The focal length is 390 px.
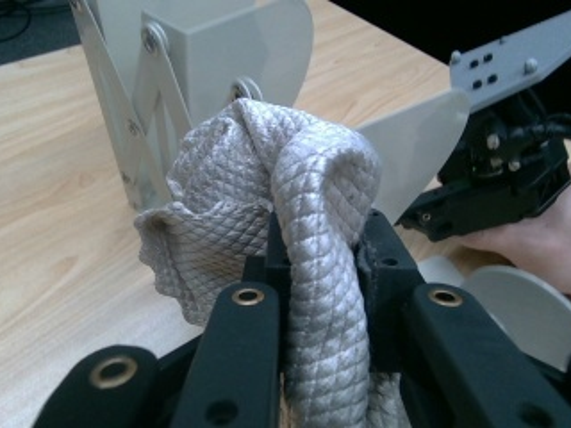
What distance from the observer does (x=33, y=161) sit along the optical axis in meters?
0.295

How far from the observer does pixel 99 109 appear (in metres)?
0.341

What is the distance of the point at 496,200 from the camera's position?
0.718ft

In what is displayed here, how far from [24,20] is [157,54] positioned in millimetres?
1837

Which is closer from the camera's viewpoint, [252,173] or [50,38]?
[252,173]

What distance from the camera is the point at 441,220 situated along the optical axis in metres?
0.237

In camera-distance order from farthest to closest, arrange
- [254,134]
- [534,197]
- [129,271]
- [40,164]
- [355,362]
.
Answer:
1. [40,164]
2. [129,271]
3. [534,197]
4. [254,134]
5. [355,362]

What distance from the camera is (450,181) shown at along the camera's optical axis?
0.791 ft

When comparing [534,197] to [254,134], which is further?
[534,197]

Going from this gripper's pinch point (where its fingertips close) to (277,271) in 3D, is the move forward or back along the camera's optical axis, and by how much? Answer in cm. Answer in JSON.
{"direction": "back", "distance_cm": 3.3}

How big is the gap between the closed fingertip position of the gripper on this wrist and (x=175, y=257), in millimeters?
49

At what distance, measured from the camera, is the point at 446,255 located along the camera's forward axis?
28.9 cm

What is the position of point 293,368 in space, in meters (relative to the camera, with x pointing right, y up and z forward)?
(0.002, -0.030, 0.074)

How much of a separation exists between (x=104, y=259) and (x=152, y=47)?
0.480 ft

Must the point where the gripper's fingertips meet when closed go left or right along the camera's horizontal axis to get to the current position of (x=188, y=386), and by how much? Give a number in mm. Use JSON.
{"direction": "left", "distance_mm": 23}

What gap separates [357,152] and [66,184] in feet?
0.873

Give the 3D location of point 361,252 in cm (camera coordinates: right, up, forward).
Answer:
(1.7, -0.9, 8.9)

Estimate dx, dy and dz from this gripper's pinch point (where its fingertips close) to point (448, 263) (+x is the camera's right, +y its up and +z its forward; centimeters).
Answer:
(11.1, -2.9, 17.2)

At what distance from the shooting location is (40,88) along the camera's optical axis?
348mm

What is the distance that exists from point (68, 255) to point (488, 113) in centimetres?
26.0

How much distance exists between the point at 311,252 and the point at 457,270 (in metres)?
0.239

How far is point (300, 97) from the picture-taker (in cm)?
39.4

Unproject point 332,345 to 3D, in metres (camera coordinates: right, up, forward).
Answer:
(0.009, -0.025, 0.074)

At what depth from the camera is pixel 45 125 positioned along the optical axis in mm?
319

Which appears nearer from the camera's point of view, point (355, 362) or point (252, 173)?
point (355, 362)

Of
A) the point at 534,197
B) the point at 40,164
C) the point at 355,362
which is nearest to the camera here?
the point at 355,362

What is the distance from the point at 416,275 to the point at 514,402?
0.032 meters
